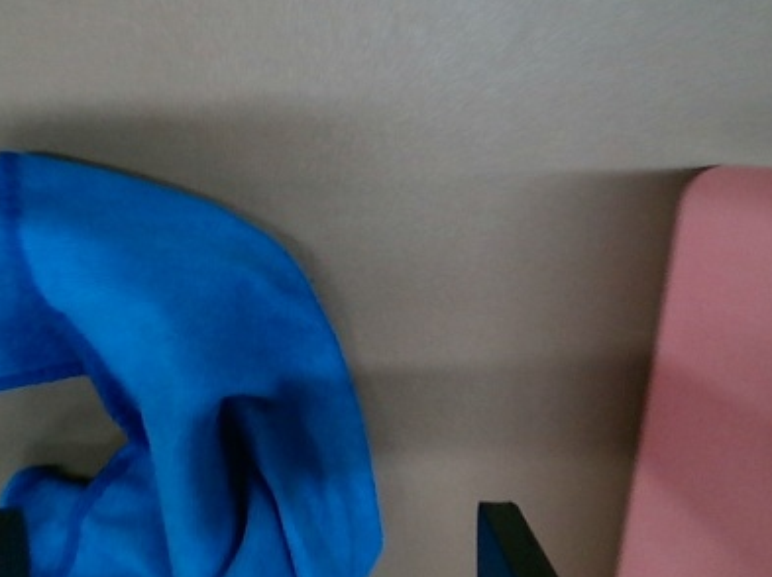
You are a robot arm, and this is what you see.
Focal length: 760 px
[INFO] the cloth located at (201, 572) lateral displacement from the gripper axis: Left by 0.7 inches
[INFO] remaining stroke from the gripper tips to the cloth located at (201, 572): 1.8 inches
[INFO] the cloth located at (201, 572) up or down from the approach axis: Down
